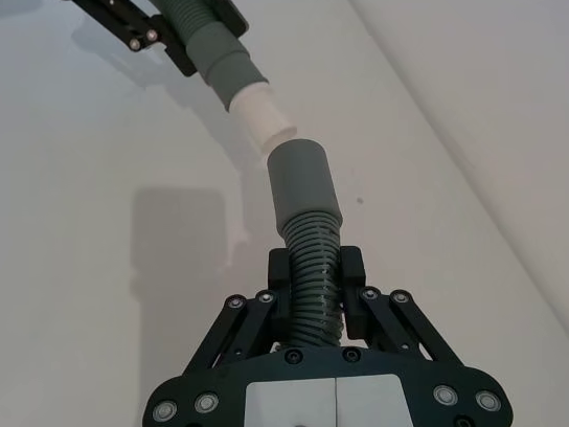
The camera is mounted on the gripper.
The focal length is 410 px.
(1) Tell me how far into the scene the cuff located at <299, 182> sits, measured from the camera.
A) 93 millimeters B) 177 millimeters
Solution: B) 177 millimeters
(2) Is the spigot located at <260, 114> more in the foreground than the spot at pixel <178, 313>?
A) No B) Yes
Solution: B) Yes
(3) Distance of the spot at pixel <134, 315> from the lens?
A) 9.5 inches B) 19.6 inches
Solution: A) 9.5 inches
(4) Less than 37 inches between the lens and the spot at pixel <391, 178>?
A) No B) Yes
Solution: B) Yes
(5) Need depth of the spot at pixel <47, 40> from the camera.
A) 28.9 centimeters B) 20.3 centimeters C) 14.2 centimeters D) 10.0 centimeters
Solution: A) 28.9 centimeters
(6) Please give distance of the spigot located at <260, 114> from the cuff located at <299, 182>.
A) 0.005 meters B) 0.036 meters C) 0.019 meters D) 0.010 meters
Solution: B) 0.036 meters
